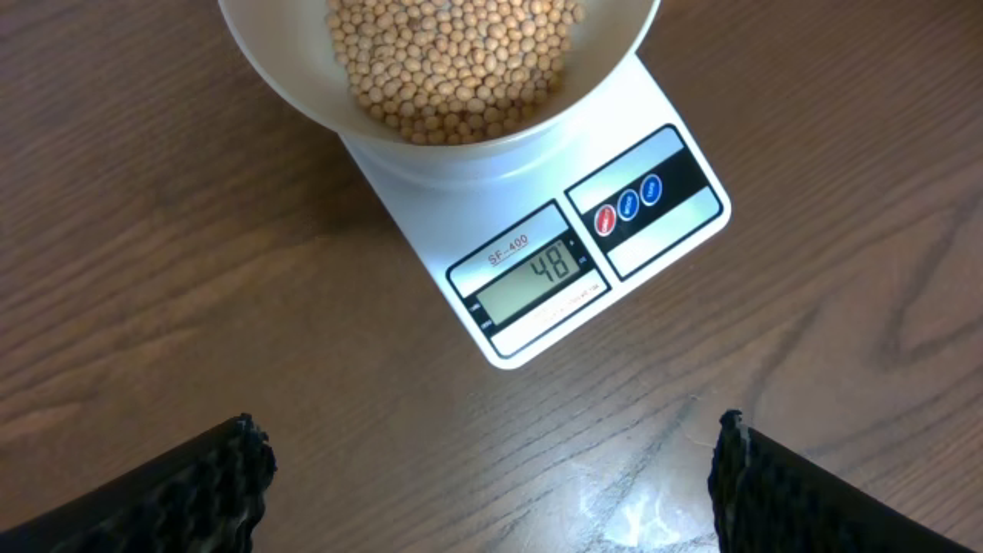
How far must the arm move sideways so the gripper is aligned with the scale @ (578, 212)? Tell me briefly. About 1.7in right.
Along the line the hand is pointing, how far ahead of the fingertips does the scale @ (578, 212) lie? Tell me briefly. 6.8in along the approach axis.
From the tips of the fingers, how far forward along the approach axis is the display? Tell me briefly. About 6.2in, forward only.
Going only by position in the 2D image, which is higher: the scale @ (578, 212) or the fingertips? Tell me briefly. The scale @ (578, 212) is higher in the 2D image.
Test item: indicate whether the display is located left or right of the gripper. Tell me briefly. Right.
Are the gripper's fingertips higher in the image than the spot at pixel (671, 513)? Yes.
